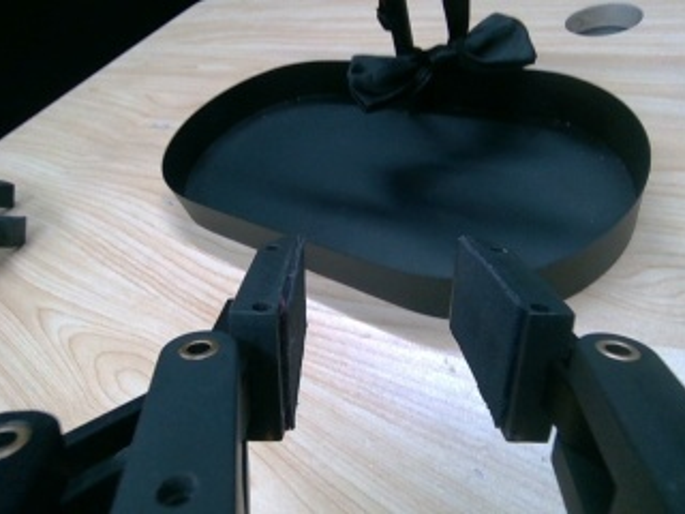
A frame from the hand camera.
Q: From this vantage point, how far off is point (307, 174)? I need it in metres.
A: Somewhere near 0.306 metres.
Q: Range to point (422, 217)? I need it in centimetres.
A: The camera is 24.9 centimetres from point (422, 217).
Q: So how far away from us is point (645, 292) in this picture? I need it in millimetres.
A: 189 millimetres.
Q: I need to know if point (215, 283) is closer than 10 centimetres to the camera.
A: nope
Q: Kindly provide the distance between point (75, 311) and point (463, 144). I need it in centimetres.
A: I get 25.6 centimetres.
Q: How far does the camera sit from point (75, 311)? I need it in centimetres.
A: Looks like 28.3 centimetres.
